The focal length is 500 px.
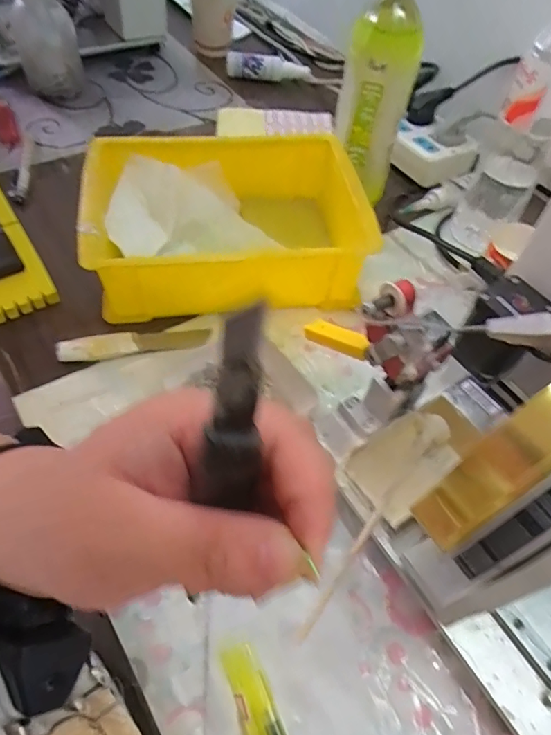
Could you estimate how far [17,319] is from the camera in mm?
434

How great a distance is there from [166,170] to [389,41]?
0.233m

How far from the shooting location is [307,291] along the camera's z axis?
443 millimetres

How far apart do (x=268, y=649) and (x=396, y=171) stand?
49.3 centimetres

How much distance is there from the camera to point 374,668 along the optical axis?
29.3 cm

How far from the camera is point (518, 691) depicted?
278mm

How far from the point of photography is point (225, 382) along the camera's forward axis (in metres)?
0.105

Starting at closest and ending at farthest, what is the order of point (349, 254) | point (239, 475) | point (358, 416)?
1. point (239, 475)
2. point (358, 416)
3. point (349, 254)

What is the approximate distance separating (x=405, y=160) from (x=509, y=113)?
0.136 meters

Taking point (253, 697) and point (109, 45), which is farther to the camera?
point (109, 45)

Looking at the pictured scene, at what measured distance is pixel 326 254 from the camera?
1.337 feet

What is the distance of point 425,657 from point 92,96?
0.710m

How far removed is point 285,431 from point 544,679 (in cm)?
25.9

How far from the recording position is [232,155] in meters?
0.480

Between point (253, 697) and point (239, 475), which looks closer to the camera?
point (239, 475)

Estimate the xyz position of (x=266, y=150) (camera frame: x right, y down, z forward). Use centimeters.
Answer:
(-0.9, -21.5, 49.3)

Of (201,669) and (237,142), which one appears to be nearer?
(201,669)

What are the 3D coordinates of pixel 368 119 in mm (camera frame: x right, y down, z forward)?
(88, -235, 470)

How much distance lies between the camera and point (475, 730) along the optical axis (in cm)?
28.3

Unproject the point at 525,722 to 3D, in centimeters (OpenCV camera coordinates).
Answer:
(13.5, 19.2, 26.9)

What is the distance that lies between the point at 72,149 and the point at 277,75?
0.323 meters

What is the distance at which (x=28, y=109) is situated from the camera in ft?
2.169

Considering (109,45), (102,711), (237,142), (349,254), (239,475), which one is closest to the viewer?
(239,475)
